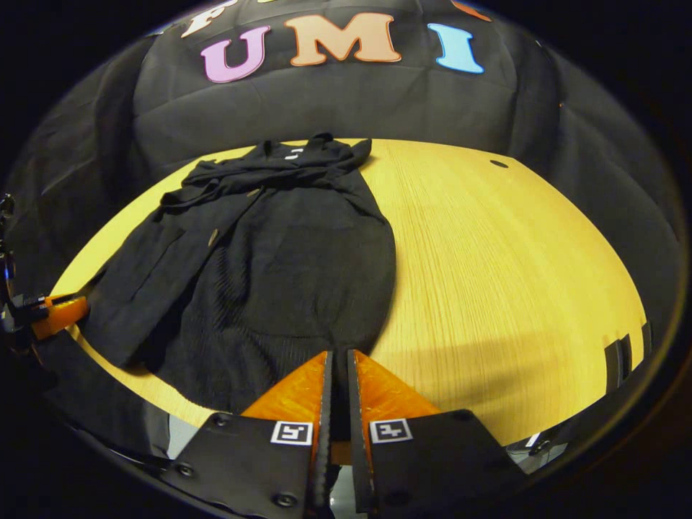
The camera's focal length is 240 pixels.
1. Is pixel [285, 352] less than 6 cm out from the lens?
No.
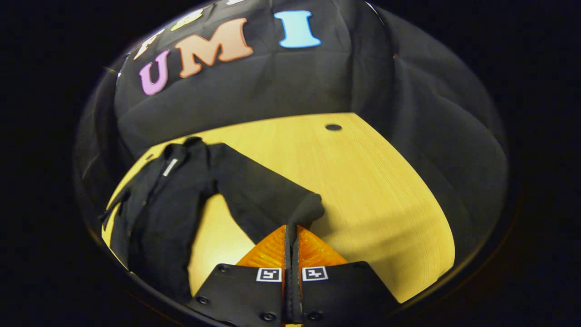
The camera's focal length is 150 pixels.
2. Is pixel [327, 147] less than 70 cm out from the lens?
Yes.
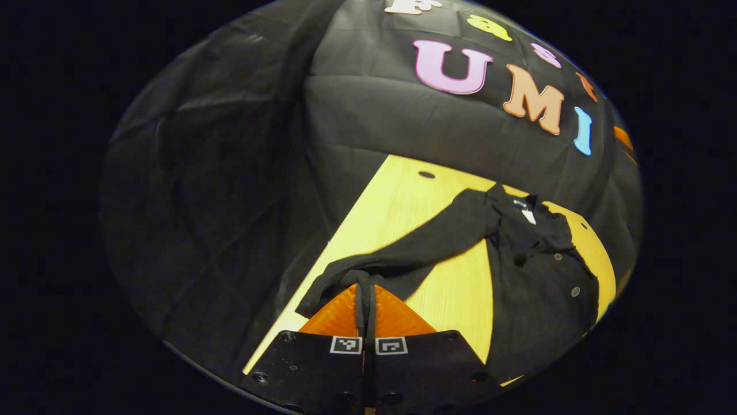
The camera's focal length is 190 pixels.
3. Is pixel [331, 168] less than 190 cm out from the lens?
Yes.
